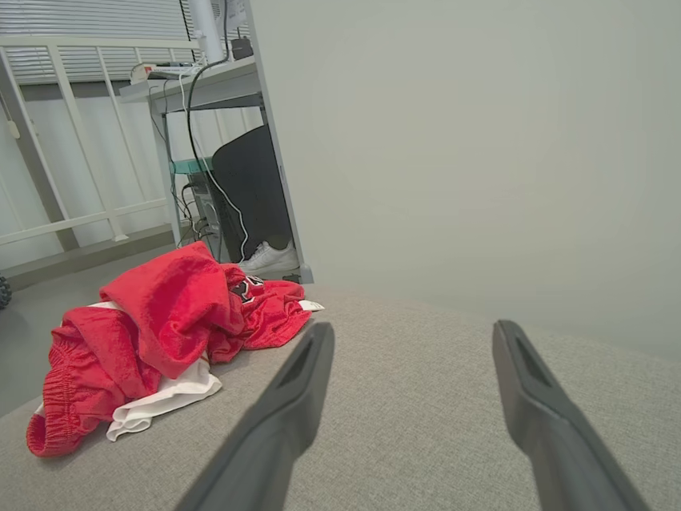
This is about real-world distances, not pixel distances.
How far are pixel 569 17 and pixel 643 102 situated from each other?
0.502 ft

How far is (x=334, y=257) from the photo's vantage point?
103.9cm

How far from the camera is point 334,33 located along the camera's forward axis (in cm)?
81.7

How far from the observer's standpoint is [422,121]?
0.73 meters

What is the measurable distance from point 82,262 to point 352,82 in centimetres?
241.1

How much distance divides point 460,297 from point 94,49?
2.63 m

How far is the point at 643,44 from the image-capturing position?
462mm

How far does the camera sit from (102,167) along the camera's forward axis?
8.700ft

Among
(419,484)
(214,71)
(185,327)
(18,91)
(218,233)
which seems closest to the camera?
(419,484)

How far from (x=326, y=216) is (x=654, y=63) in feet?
2.33

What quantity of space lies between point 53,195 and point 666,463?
2987 millimetres

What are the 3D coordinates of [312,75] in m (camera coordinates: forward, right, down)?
(0.895, -0.054, -0.375)

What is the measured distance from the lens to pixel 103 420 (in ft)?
1.22

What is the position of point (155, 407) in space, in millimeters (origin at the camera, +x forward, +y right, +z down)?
(353, -156, 130)

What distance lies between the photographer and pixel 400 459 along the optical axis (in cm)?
24.7

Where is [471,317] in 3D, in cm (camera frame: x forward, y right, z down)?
(43.6, 15.1, 7.1)

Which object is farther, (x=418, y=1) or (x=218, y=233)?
(x=218, y=233)

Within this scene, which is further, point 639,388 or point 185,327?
point 185,327

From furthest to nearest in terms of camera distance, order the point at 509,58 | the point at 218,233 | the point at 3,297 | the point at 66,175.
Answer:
the point at 66,175
the point at 3,297
the point at 218,233
the point at 509,58

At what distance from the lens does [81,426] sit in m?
0.34

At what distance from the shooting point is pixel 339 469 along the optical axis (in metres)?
0.25

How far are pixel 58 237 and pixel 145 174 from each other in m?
0.61

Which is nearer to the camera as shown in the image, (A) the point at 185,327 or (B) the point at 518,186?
(A) the point at 185,327
